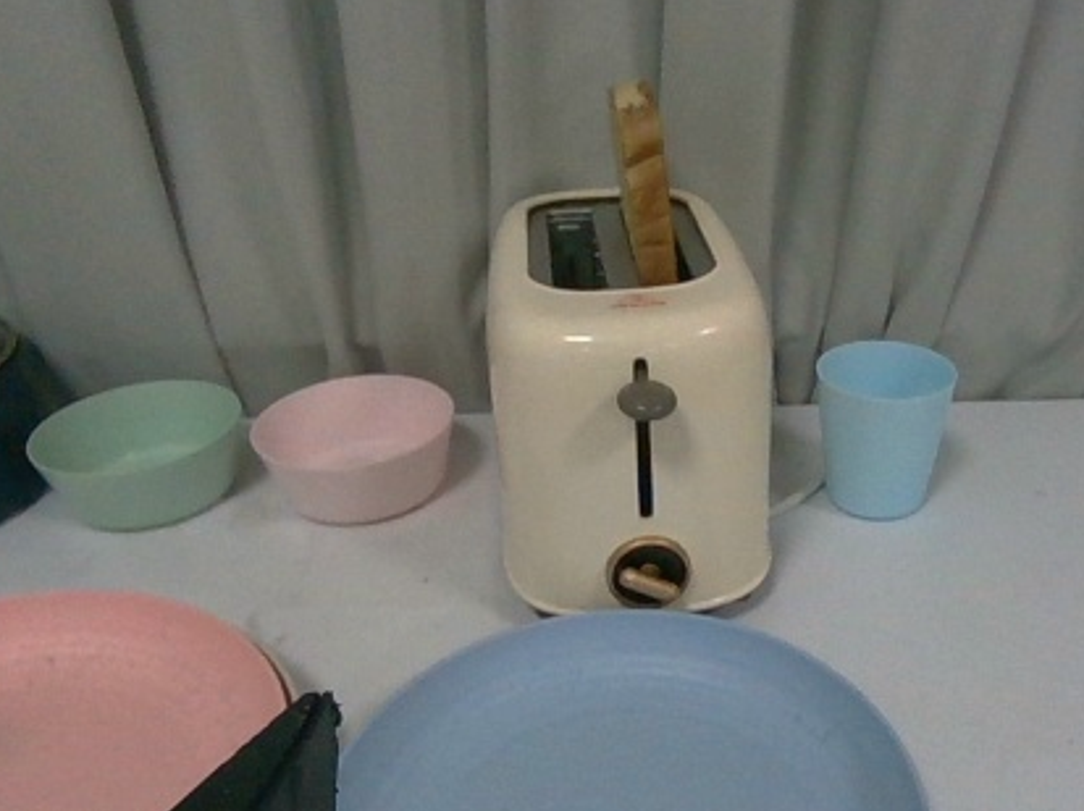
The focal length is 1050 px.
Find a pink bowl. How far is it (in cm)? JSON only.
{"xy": [379, 426], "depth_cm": 66.6}
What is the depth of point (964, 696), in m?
0.473
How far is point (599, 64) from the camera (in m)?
0.578
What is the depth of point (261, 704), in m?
0.448
